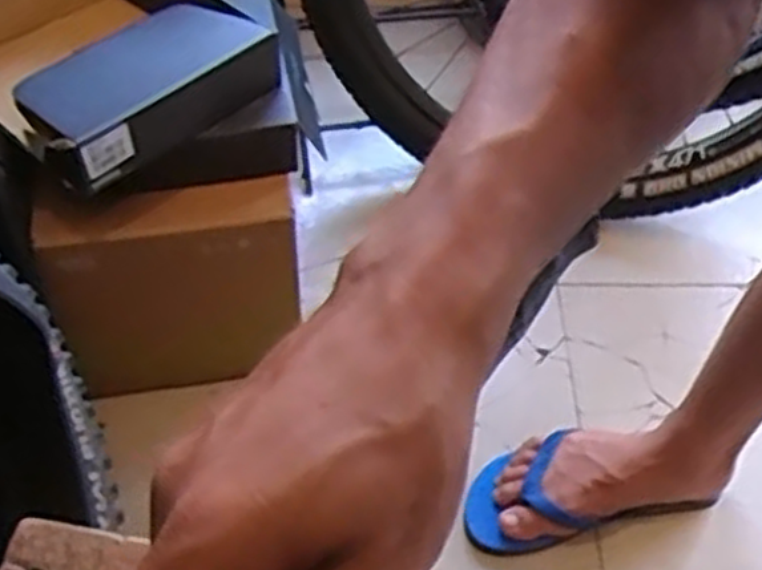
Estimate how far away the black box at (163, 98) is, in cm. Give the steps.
Endpoints: (46, 161), (274, 33)
True size ≈ 24.0 cm
Size in the image = sqrt((274 - 46)^2 + (161 - 33)^2) = 261 px
Focal length ≈ 960 px
Depth = focal length * true size / size in the image = 960 * 24.0 / 261 = 88.3 cm
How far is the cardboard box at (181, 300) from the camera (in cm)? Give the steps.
Endpoints: (41, 284), (300, 284)
True size ≈ 26.0 cm
Size in the image = 300 - 41 = 259 px
Depth = focal length * true size / size in the image = 960 * 26.0 / 259 = 96.4 cm
